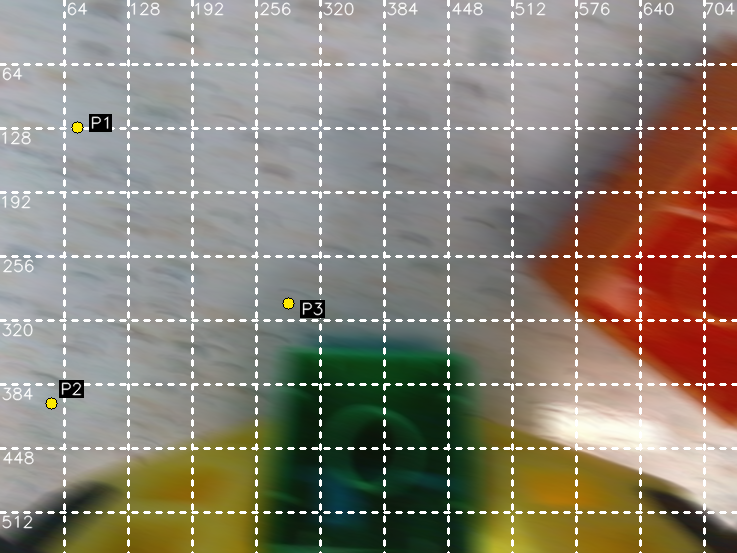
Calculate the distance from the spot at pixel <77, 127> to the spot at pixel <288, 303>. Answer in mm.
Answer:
50 mm.
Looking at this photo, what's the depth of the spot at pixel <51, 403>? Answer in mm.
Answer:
96 mm.
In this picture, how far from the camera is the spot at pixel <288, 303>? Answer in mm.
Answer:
87 mm.
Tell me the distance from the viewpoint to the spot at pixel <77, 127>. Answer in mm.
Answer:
80 mm.
